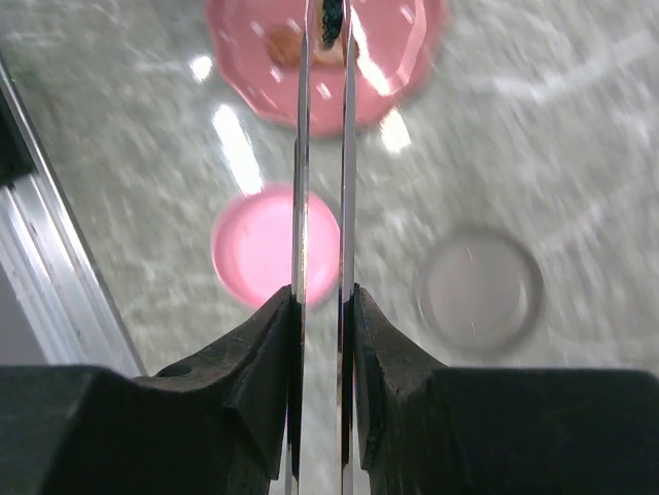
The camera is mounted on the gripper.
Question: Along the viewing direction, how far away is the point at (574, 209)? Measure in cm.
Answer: 35.0 cm.

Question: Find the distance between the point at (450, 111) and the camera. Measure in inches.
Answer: 13.7 in.

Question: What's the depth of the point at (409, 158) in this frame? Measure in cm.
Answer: 35.8 cm.

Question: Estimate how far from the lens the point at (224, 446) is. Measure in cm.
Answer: 6.2 cm.

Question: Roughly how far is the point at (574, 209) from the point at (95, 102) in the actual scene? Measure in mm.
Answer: 447 mm.

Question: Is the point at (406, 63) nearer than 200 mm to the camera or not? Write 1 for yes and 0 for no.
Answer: 0

